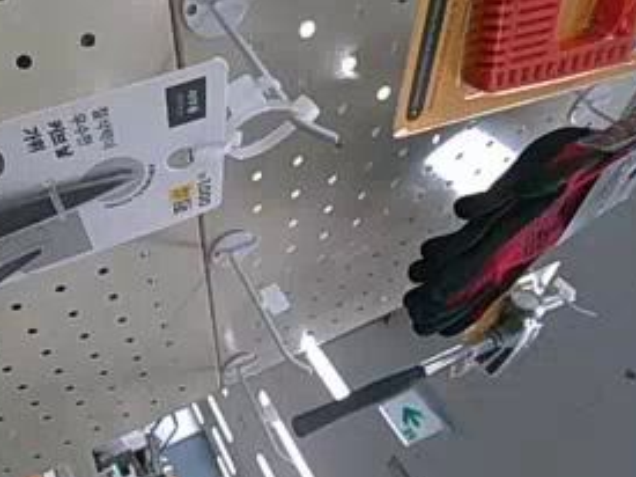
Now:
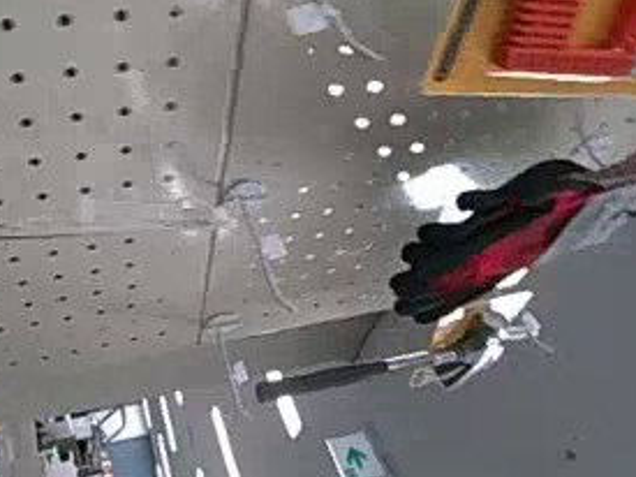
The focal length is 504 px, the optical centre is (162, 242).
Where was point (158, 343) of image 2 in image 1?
[181, 398]
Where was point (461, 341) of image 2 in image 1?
[495, 326]
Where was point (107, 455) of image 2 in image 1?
[167, 459]
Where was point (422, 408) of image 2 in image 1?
hidden
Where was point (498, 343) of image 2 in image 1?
[535, 322]
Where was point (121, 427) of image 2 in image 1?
[174, 429]
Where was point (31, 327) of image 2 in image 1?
[44, 422]
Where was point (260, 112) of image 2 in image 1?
[225, 166]
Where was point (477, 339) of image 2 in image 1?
[512, 321]
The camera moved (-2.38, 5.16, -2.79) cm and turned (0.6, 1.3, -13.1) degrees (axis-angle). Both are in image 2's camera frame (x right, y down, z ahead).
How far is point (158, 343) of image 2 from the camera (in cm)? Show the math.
In image 1: (181, 398)
Lens distortion: small
Corrected for the turn = (181, 398) rotated by (-0.6, -1.3, 13.1) degrees = (133, 403)
Disparity in y = 403 - 343 = 60 px
Pixels from centre = 403 - 242 = 161 px
Depth = (focal length * move down - pixels from centre * move ahead) / disparity = (504 * 5.16 - 161 * (-2.79)) / 60 = (2600.64 - (-449.19)) / 60 = 3049.83 / 60 = 50.8 cm
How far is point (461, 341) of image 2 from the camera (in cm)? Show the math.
In image 1: (495, 326)
Lens distortion: small
Corrected for the turn = (495, 326) rotated by (-0.6, -1.3, 13.1) degrees = (452, 401)
Disparity in y = 401 - 341 = 60 px
Pixels from centre = 401 - 242 = 159 px
Depth = (focal length * move down - pixels from centre * move ahead) / disparity = (504 * 5.16 - 159 * (-2.79)) / 60 = (2600.64 - (-443.61)) / 60 = 3044.25 / 60 = 50.7 cm
